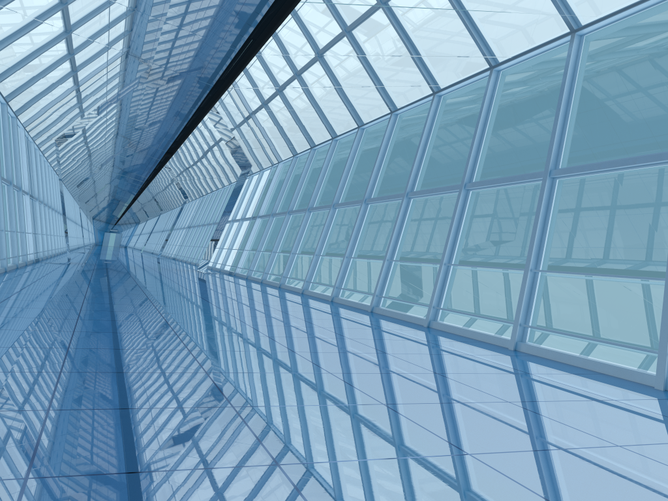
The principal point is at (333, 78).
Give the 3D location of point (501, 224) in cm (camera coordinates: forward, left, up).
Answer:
(4215, -1277, -1117)

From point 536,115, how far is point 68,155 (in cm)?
3788

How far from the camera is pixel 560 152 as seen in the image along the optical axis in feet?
25.3

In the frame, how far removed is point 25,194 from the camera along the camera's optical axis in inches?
739

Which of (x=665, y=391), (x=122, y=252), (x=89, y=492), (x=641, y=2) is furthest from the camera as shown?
(x=122, y=252)

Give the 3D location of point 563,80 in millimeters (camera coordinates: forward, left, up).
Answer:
(8182, -3397, -32)

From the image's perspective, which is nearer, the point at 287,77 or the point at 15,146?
the point at 287,77

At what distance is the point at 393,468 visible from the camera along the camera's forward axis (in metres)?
2.53

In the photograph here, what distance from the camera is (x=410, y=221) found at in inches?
1431

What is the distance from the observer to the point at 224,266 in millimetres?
21371

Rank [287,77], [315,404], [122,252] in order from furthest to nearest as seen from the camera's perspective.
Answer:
1. [122,252]
2. [287,77]
3. [315,404]

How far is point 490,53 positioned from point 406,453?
23.8 ft

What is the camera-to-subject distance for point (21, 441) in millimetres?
2496

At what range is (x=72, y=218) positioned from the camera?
3673 centimetres

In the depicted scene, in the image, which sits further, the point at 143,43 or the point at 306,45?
the point at 143,43

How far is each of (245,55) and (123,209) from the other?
45.5 metres

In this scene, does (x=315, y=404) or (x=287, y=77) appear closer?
(x=315, y=404)

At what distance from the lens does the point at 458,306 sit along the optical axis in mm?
37579

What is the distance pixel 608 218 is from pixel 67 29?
161ft

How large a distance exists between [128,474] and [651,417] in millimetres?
3536

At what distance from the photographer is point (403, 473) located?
247 centimetres

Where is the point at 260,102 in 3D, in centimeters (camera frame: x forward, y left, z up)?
(1100, 146, -47)

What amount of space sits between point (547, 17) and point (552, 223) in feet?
138
